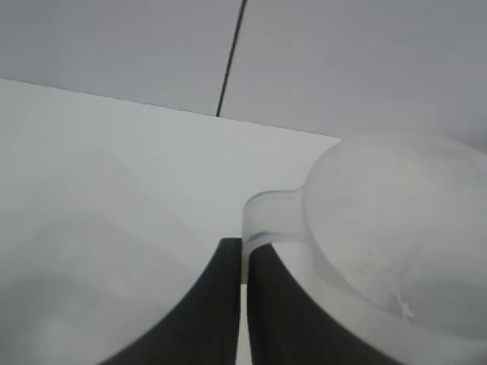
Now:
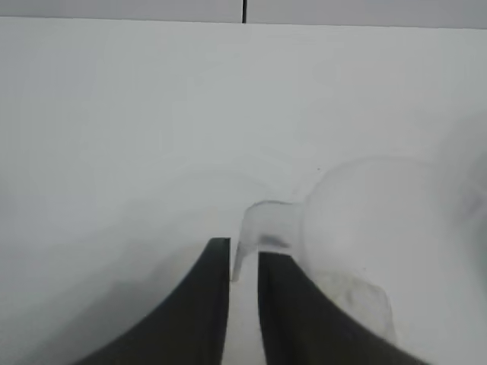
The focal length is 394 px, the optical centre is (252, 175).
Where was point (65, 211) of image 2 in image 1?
[51, 289]
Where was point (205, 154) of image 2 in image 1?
[176, 248]
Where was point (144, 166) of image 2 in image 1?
[124, 253]
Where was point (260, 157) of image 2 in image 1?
hidden
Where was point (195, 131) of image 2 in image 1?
[171, 225]
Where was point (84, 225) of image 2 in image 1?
[66, 305]
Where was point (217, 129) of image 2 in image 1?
[189, 225]
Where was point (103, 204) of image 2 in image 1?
[85, 286]
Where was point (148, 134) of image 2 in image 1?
[130, 223]
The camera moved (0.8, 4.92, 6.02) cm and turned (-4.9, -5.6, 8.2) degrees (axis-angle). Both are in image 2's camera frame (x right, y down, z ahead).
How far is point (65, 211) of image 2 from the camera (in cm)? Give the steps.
Same point in image 1: (51, 289)
Lens distortion: small
Without the rotation = (51, 289) rotated by (4.9, 5.6, -8.2) degrees = (116, 272)
Parallax in y = 272 - 211 = 61 px
Pixels from centre = 272 - 175 = 97 px
Depth = (focal length * move down - pixels from centre * move ahead) / parallax = (394 * 4.92 - 97 * 6.02) / 61 = (1938.48 - 583.94) / 61 = 1354.54 / 61 = 22.2 cm
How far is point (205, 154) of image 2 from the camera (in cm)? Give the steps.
Same point in image 1: (176, 248)
Lens distortion: small
Without the rotation = (176, 248) rotated by (4.9, 5.6, -8.2) degrees = (224, 220)
Parallax in y = 220 - 154 = 66 px
Pixels from centre = 220 - 175 = 45 px
Depth = (focal length * move down - pixels from centre * move ahead) / parallax = (394 * 4.92 - 45 * 6.02) / 66 = (1938.48 - 270.9) / 66 = 1667.58 / 66 = 25.3 cm
